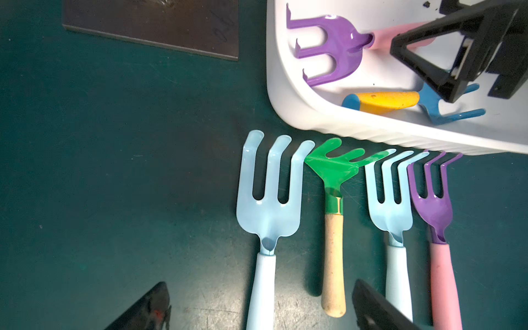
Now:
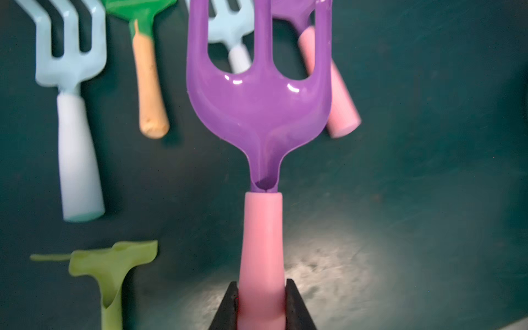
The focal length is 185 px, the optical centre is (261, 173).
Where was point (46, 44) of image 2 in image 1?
[249, 181]
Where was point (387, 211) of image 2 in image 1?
out of view
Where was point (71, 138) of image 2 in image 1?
[267, 309]
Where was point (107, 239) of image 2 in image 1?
out of view
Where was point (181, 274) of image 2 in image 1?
out of view
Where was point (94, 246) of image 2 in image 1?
out of view
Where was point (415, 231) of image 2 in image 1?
out of view
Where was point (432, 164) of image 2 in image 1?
out of view
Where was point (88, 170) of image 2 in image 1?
out of view
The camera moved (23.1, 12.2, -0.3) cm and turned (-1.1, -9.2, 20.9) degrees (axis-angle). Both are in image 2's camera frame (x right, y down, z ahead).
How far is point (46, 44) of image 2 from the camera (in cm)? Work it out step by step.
Same point in image 1: (249, 181)
Lens distortion: small, but non-square pixels can throw off triangulation
Depth: about 18.1 cm
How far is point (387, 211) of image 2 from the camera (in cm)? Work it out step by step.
Same point in image 1: out of view, so can't triangulate
Depth: about 18.6 cm
